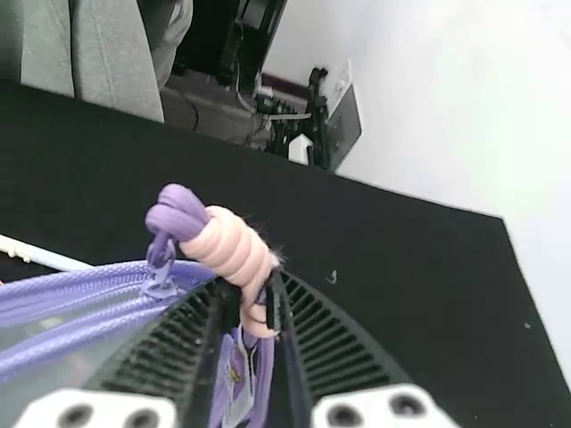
(1) Which object lies further away from the lens, point column 129, row 238 or point column 150, row 142?
Solution: point column 150, row 142
(2) is point column 454, row 406 further away than 7 in from cam
Solution: Yep
(3) depth check: point column 499, row 402 vs point column 311, row 357, which is farther
Solution: Point column 499, row 402 sits farther back.
(4) Find out if point column 389, row 144 is farther than 20 in from the camera
Solution: Yep
(5) At what distance from the camera does point column 198, row 53 appear?
Solution: 69.6 in or so.
